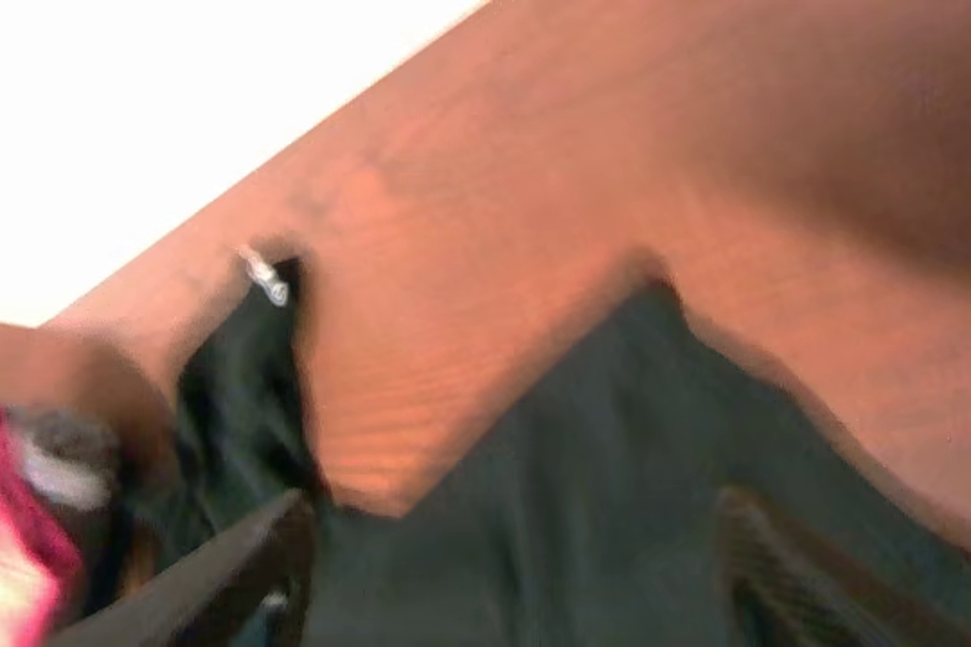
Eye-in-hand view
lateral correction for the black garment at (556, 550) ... Right
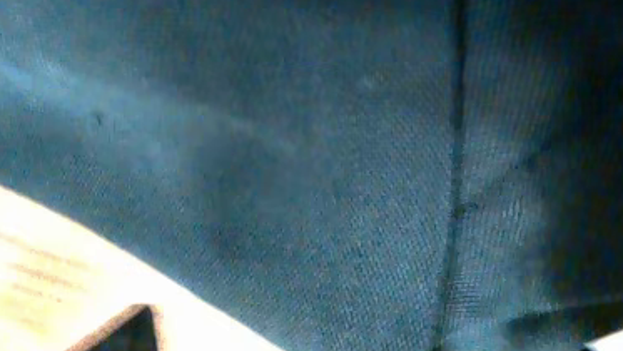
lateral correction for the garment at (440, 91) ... Right
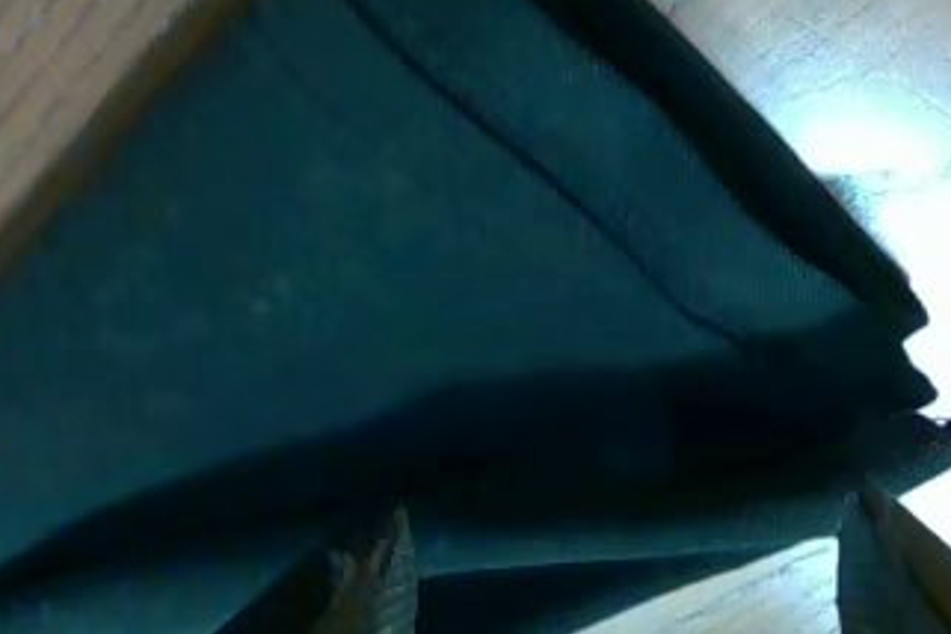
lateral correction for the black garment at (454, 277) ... Left
